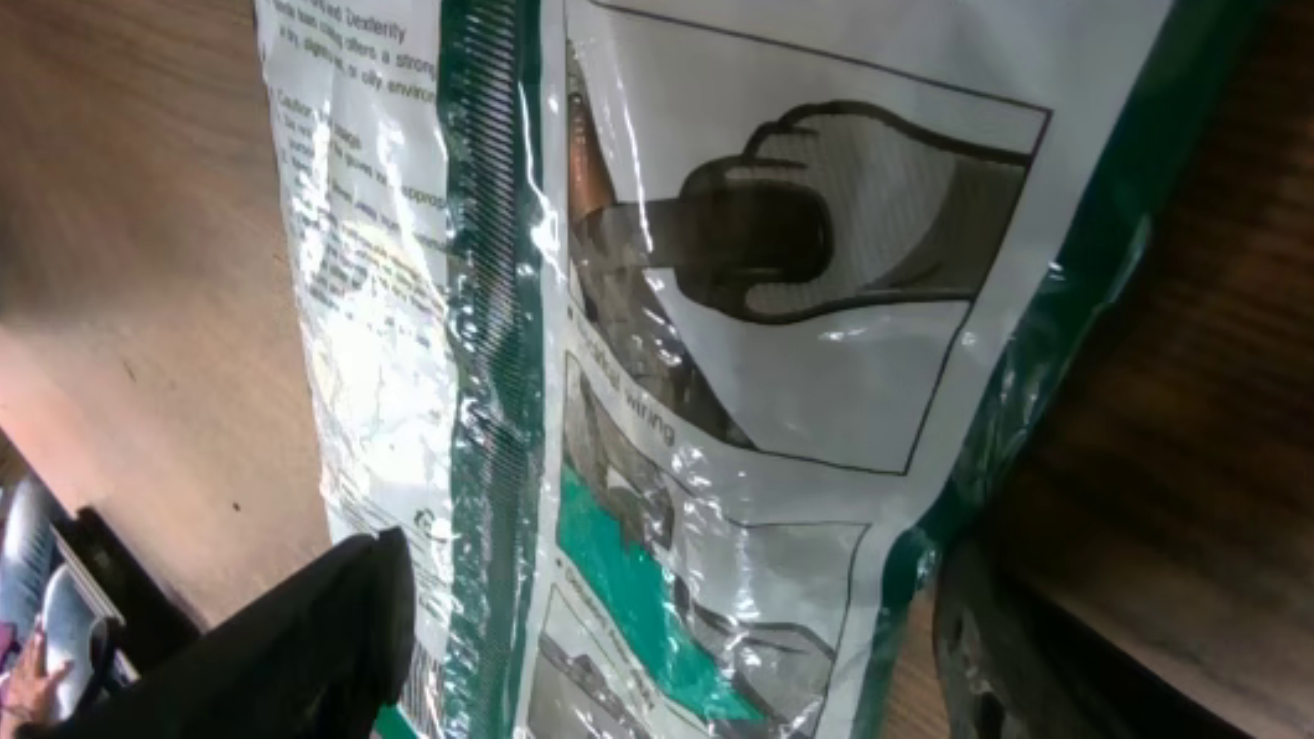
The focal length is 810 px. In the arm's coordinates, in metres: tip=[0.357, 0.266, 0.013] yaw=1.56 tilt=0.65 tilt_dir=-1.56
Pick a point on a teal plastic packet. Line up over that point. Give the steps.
Teal plastic packet: pixel (737, 107)
Spot straight below the gripper: (703, 544)
Offset right in the picture ≈ 0.001 m
Offset up in the picture ≈ 0.055 m
Picture right, in the arm's axes = (cos(yaw), sin(yaw)) = (cos(1.56), sin(1.56)) = (0.011, 1.000)
Picture up, in the arm's axes = (-sin(yaw), cos(yaw)) = (-1.000, 0.011)
Move = offset right × picture right + offset up × picture up = 0.001 × (0.011, 1.000) + 0.055 × (-1.000, 0.011) = (-0.055, 0.002) m
New position = tip + move = (0.357, 0.266) + (-0.055, 0.002) = (0.302, 0.268) m
Length of the move = √((-0.055)² + 0.002²) = 0.055 m
Lined up to begin with (within 0.02 m)? 0.055 ≥ 0.02, so no
